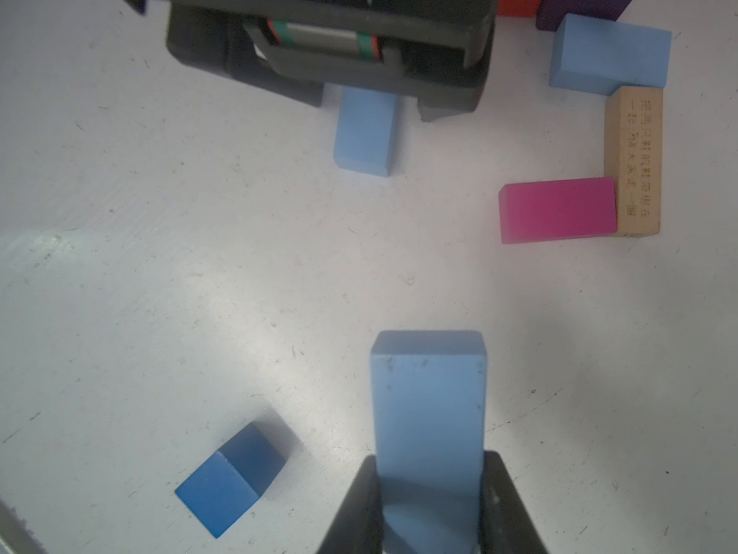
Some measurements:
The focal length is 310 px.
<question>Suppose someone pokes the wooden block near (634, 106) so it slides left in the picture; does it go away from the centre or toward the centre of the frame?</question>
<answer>toward the centre</answer>
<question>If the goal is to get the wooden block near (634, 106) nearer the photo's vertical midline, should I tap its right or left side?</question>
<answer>right</answer>
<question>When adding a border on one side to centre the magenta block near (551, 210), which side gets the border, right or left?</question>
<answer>right</answer>
